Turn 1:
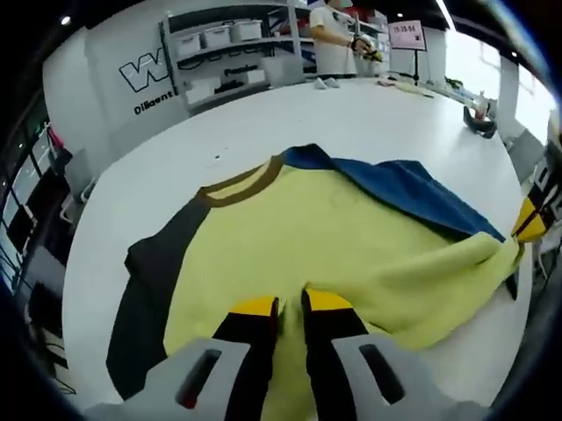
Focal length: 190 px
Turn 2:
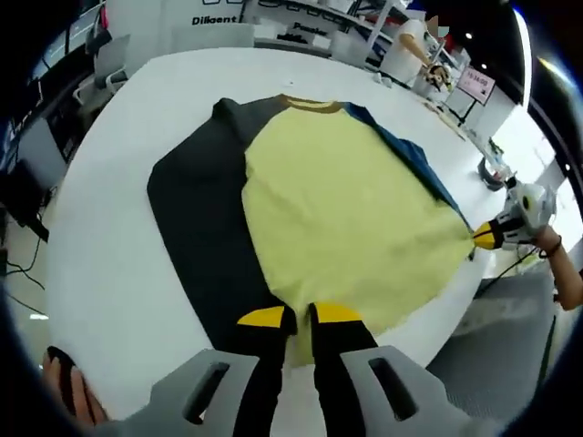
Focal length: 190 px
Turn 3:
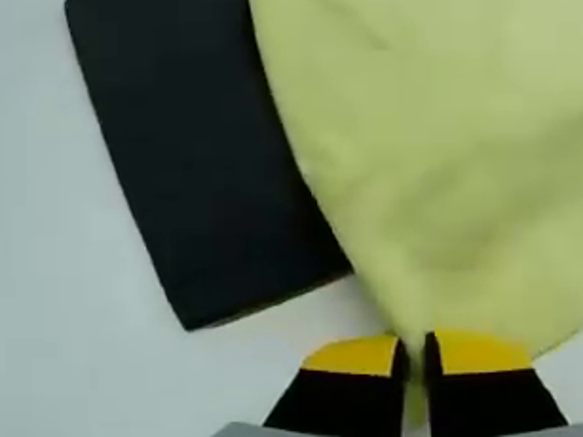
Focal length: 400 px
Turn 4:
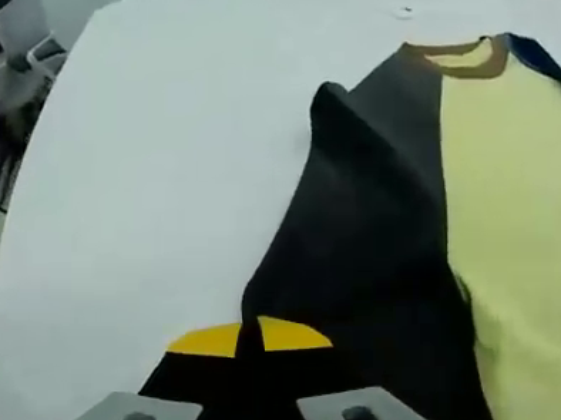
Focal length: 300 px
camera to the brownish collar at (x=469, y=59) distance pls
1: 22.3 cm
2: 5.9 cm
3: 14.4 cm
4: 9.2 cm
1

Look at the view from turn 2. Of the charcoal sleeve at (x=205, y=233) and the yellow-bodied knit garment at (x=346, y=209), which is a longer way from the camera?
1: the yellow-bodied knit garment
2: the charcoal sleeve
1

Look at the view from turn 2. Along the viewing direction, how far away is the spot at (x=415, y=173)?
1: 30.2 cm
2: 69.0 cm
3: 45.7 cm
1

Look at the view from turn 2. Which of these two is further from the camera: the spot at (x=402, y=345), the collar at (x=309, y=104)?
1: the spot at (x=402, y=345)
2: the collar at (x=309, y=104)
2

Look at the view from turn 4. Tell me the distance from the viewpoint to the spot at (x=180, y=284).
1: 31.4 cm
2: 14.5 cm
2

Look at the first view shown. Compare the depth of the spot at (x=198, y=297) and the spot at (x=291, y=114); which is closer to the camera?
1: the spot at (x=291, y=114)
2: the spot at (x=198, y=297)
2

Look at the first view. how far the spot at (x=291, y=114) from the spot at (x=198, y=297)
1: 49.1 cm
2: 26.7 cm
1

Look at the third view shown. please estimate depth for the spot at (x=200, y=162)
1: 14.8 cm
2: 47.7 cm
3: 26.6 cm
1

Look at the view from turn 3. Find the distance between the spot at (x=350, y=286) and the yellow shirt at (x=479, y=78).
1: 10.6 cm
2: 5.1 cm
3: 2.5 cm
1

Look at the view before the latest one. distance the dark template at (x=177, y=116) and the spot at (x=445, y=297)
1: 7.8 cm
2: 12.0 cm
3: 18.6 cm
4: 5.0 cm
2

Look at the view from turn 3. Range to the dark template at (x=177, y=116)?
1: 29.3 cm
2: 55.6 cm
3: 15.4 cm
3

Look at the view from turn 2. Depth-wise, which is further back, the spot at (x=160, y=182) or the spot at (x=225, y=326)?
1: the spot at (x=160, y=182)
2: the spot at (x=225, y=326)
1

